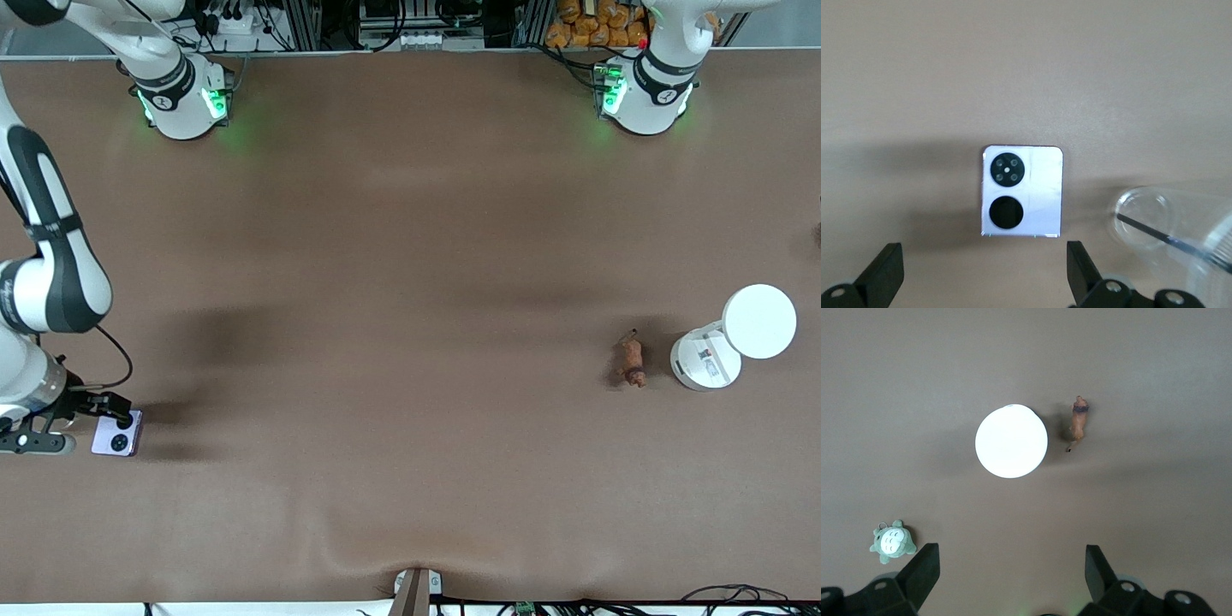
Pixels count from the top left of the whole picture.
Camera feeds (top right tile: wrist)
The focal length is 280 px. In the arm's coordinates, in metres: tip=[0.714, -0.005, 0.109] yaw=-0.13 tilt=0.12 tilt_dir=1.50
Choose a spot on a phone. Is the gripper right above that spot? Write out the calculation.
Phone: pixel (1022, 192)
Going straight down, the gripper lands at: (992, 207)
Offset right in the picture ≈ 0.030 m
Offset up in the picture ≈ 0.013 m
Picture right, in the arm's axes = (cos(yaw), sin(yaw)) = (cos(-0.13), sin(-0.13)) = (0.992, -0.130)
Picture up, in the arm's axes = (-sin(yaw), cos(yaw)) = (0.130, 0.992)
Move = offset right × picture right + offset up × picture up = 0.030 × (0.992, -0.130) + 0.013 × (0.130, 0.992) = (0.031, 0.009) m
New position = tip + move = (0.714, -0.005) + (0.031, 0.009) = (0.745, 0.004) m
Distance to move = √(0.031² + 0.009²) = 0.032 m
Lined up (within 0.02 m)? 0.032 ≥ 0.02, so no
